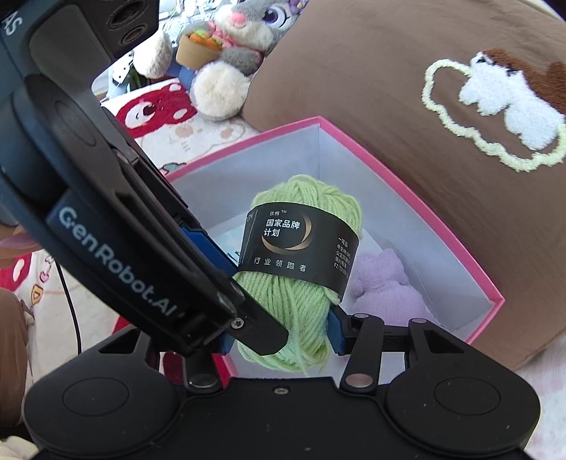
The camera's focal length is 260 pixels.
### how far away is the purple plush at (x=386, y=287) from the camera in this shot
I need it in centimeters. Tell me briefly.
The depth of the purple plush at (x=386, y=287) is 24.6 centimeters.

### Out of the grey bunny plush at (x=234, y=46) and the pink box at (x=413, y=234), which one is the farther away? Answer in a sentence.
Of the pair the grey bunny plush at (x=234, y=46) and the pink box at (x=413, y=234), the one farther out is the grey bunny plush.

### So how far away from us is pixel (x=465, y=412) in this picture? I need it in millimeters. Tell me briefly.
From the lens, pixel (x=465, y=412) is about 38 millimeters away.

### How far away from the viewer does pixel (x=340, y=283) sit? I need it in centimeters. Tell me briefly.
Looking through the camera, pixel (x=340, y=283) is about 12.8 centimeters away.

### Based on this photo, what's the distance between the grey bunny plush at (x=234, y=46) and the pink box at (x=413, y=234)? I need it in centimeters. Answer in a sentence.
The actual distance between the grey bunny plush at (x=234, y=46) and the pink box at (x=413, y=234) is close to 49.1 centimeters.

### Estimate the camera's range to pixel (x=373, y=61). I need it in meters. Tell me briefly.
Measured from the camera, pixel (x=373, y=61) is 0.236 meters away.

